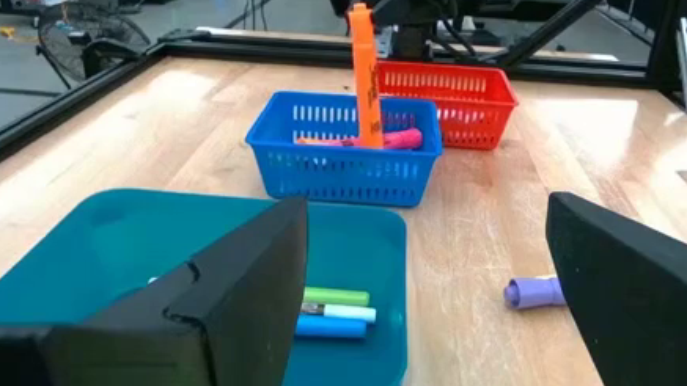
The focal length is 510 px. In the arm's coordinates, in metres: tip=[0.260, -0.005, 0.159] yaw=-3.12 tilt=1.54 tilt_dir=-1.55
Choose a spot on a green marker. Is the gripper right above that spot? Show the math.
Green marker: pixel (360, 300)
Where the gripper would land: below the picture
Offset right in the picture ≈ -0.012 m
Offset up in the picture ≈ 0.137 m
Picture right, in the arm's axes = (cos(yaw), sin(yaw)) = (cos(-3.12), sin(-3.12)) = (-1.000, -0.022)
Picture up, in the arm's axes = (-sin(yaw), cos(yaw)) = (0.022, -1.000)
Move = offset right * picture right + offset up * picture up = -0.012 * (-1.000, -0.022) + 0.137 * (0.022, -1.000) = (0.015, -0.137) m
Goal = tip + move = (0.260, -0.005) + (0.015, -0.137) = (0.275, -0.142) m
Distance to move = sqrt(0.015^2 + (-0.137)^2) = 0.138 m
Lined up (within 0.02 m)? 0.138 >= 0.02, so no
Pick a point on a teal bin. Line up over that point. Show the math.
Teal bin: pixel (129, 234)
Where the gripper would land: below the picture
Offset right in the picture ≈ -0.152 m
Offset up in the picture ≈ 0.161 m
Picture right, in the arm's axes = (cos(yaw), sin(yaw)) = (cos(-3.12), sin(-3.12)) = (-1.000, -0.022)
Picture up, in the arm's axes = (-sin(yaw), cos(yaw)) = (0.022, -1.000)
Move = offset right * picture right + offset up * picture up = -0.152 * (-1.000, -0.022) + 0.161 * (0.022, -1.000) = (0.156, -0.158) m
Goal = tip + move = (0.260, -0.005) + (0.156, -0.158) = (0.416, -0.163) m
Distance to move = sqrt(0.156^2 + (-0.158)^2) = 0.222 m
Already lined up (within 0.02 m)? 0.222 >= 0.02, so no
